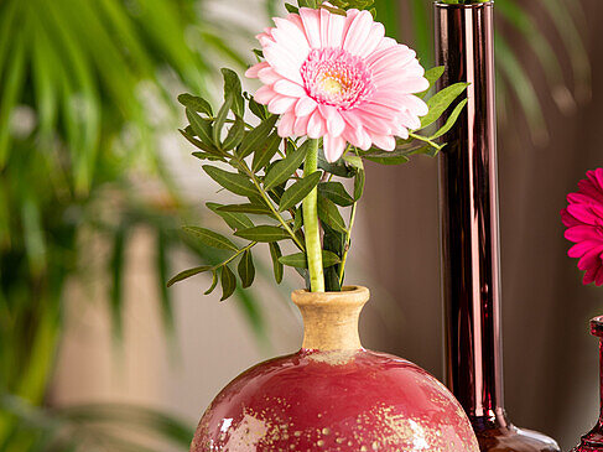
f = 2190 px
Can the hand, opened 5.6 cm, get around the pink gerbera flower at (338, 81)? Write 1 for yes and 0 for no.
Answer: 0
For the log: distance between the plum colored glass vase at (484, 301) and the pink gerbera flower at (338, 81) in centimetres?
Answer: 16.7 cm.
